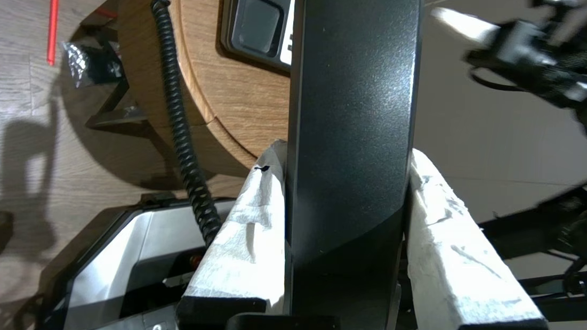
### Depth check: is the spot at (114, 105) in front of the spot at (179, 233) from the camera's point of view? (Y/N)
N

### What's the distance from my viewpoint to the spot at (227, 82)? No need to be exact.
0.40 m from the camera.

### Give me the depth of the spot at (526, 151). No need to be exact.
0.82 m.

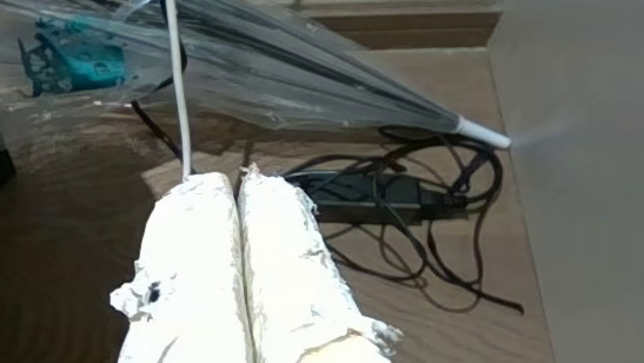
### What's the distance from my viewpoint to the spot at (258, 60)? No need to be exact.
0.76 m from the camera.

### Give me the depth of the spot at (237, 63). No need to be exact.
0.76 m.

